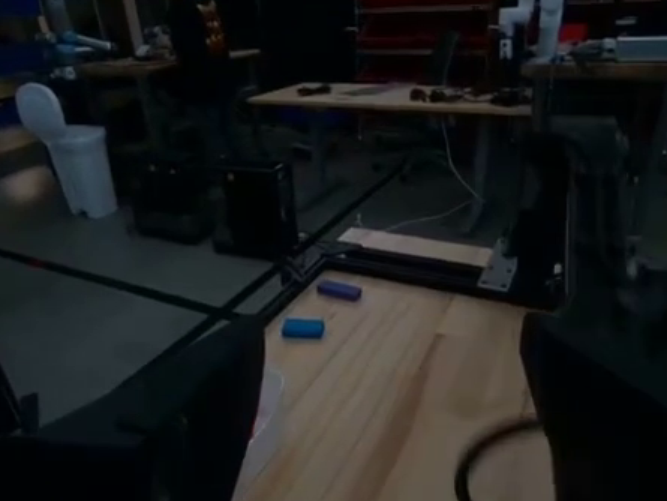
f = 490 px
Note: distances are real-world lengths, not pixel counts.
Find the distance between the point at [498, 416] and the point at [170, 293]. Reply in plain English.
The distance is about 2.24 meters.
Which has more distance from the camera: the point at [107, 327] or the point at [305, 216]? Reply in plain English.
I think the point at [305, 216].
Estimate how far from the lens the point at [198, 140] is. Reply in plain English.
Looks like 3.52 meters.
